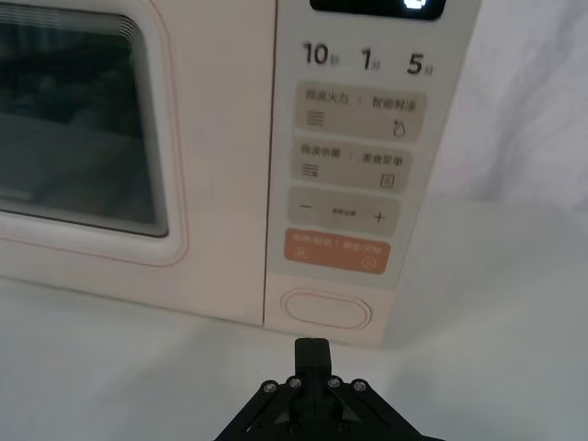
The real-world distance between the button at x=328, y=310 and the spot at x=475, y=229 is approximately 26.1 cm.
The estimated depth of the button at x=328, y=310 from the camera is 23.1 cm.
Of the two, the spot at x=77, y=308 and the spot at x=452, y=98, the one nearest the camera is the spot at x=452, y=98.
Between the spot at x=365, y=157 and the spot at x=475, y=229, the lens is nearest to the spot at x=365, y=157.
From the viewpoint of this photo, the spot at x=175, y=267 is 23.6 cm away.
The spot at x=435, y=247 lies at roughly 37.2 cm from the camera.
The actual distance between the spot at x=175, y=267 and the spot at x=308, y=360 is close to 12.2 cm.
